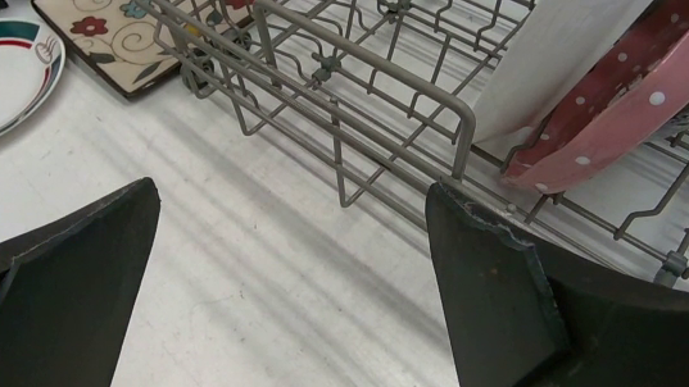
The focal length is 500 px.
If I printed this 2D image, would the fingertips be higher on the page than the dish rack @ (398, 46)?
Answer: No
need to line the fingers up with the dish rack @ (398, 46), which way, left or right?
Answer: Right
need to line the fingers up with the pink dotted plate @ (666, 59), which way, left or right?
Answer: Right
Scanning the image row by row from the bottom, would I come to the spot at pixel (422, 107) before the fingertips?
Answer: No
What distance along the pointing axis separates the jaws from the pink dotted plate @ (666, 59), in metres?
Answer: 0.098 meters
